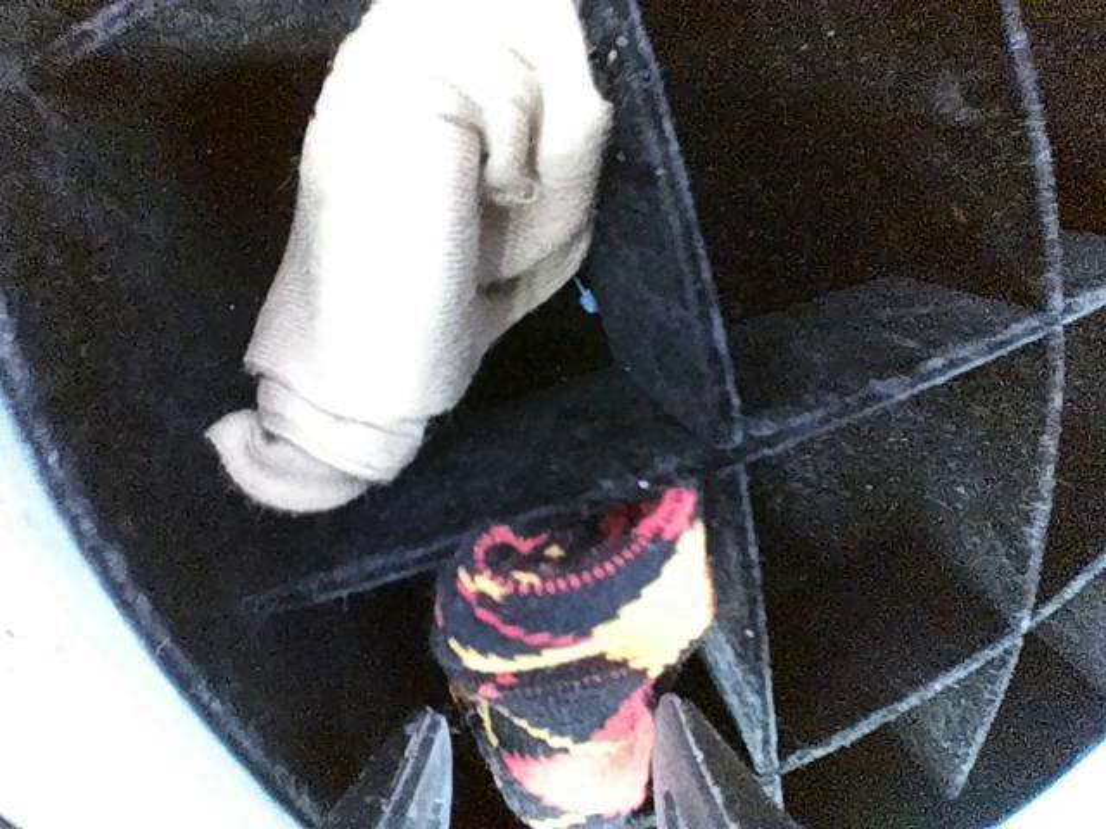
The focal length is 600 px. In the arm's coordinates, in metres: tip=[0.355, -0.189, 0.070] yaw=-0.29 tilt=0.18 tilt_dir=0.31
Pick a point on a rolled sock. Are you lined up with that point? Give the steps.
Rolled sock: pixel (579, 631)
Going straight down, the gripper lands at: (551, 726)
Gap right in the image ≈ 0.002 m
Gap up in the image ≈ 0.027 m
Image right, in the arm's axes = (cos(yaw), sin(yaw)) = (cos(-0.29), sin(-0.29)) = (0.958, -0.286)
Image up, in the arm's axes = (-sin(yaw), cos(yaw)) = (0.286, 0.958)
Move = gap right × image right + gap up × image up = 0.002 × (0.958, -0.286) + 0.027 × (0.286, 0.958) = (0.010, 0.025) m
Target = tip + move = (0.355, -0.189) + (0.010, 0.025) = (0.365, -0.164) m
Length of the move = √(0.010² + 0.025²) = 0.027 m
Lined up (within 0.02 m)? 0.027 ≥ 0.02, so no
